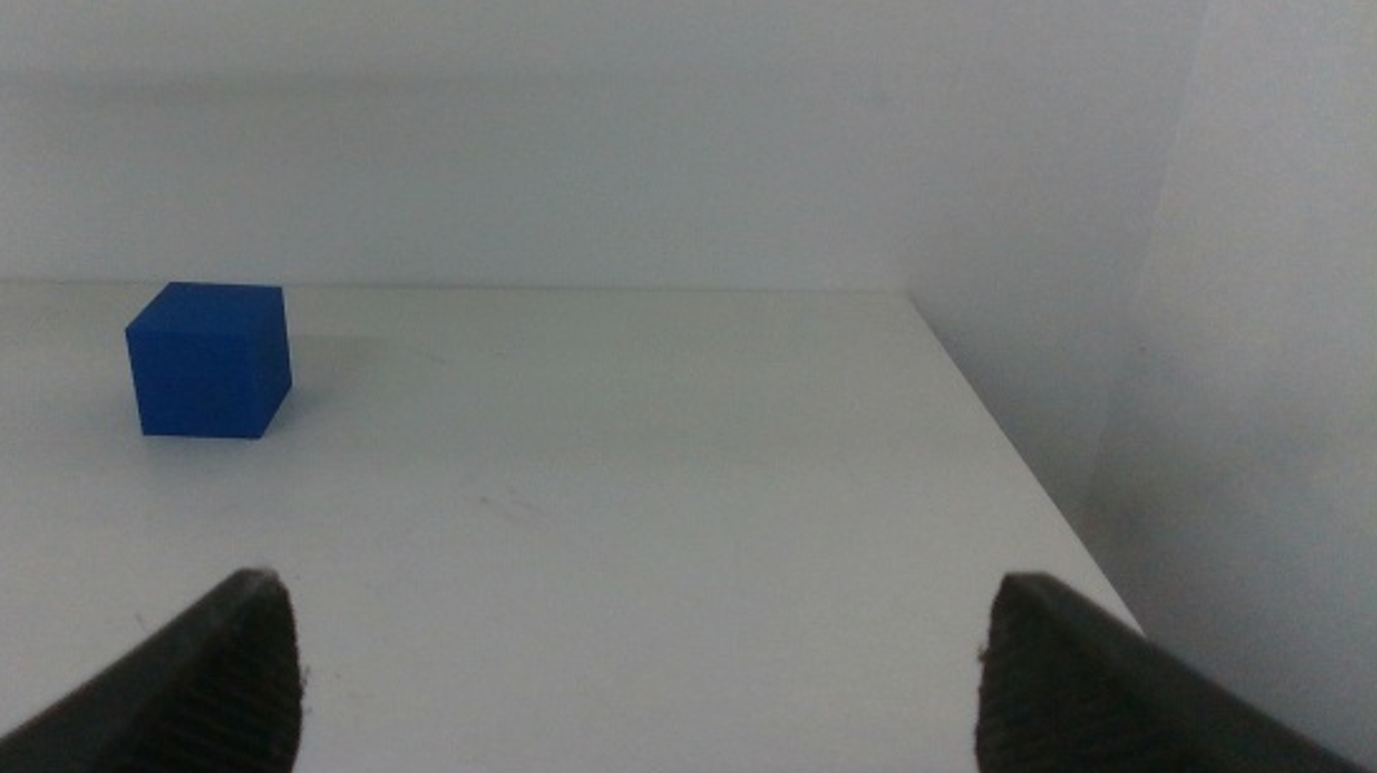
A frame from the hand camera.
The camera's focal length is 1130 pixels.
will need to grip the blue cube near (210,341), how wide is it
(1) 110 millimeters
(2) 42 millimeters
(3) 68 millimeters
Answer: 3
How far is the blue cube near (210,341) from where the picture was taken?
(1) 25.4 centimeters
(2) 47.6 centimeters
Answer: 2
